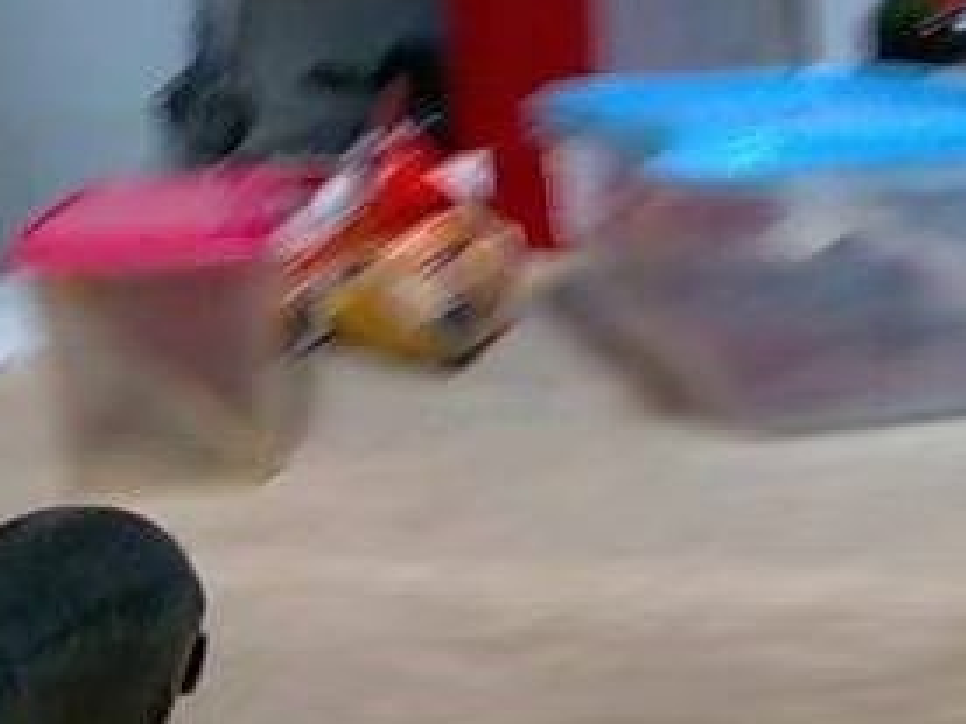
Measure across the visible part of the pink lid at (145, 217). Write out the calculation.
Actual span ~ 7.0 cm
Edge pixels: (23, 225), (296, 209)
Span in pixels = sqrt((296 - 23)**2 + (225 - 209)**2) = 273 px
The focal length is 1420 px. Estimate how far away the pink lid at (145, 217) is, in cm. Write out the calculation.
Depth = focal length * actual span / span in pixels = 1420 * 7.0 / 273 = 36.4 cm
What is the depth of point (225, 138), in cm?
69.5
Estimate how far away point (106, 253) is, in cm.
33.3
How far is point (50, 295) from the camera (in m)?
0.339
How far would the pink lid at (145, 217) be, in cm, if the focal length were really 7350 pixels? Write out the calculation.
Depth = focal length * actual span / span in pixels = 7350 * 7.0 / 273 = 188.5 cm
